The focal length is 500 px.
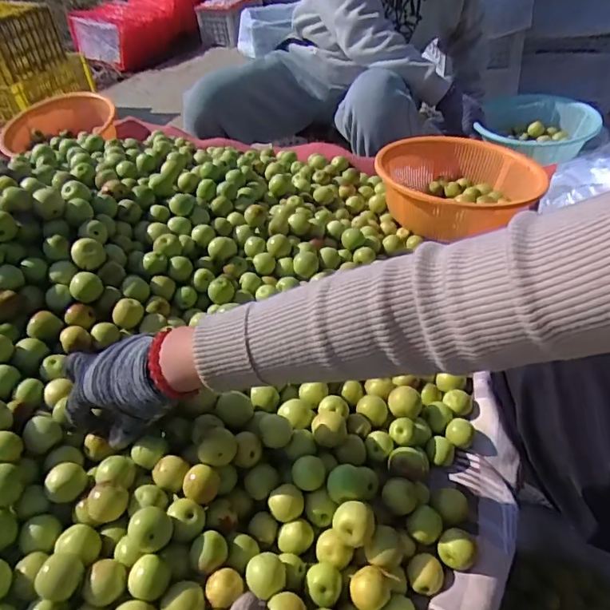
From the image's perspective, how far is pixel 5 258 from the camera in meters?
0.579

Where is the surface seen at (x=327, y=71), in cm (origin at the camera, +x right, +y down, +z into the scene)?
(6.3, -64.6, 138.9)

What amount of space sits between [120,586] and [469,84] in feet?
5.167

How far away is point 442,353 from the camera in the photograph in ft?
1.024

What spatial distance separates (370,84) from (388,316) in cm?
95.2

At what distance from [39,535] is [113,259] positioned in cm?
34.3

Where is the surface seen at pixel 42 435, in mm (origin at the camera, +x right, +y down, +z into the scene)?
(-243, 121, 466)

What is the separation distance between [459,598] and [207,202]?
622 millimetres

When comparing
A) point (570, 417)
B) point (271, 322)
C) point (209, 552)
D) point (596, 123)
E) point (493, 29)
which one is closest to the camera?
point (271, 322)

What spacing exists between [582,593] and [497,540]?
249 millimetres

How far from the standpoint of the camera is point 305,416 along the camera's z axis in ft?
1.715

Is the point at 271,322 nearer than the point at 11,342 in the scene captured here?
Yes

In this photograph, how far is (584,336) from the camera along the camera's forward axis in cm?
25.3

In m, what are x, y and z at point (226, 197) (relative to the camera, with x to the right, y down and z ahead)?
(-0.125, -0.170, 0.797)

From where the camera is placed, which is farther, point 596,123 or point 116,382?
point 596,123

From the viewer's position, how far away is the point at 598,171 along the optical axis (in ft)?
3.481

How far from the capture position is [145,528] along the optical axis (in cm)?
39.5

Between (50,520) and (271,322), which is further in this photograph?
(50,520)

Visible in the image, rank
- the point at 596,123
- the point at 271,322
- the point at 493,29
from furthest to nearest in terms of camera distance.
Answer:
1. the point at 493,29
2. the point at 596,123
3. the point at 271,322

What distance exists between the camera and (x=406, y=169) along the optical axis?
96.3 centimetres

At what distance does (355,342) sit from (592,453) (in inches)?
11.59

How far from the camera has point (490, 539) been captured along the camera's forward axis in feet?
1.562

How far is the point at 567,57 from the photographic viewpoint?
1.822 meters
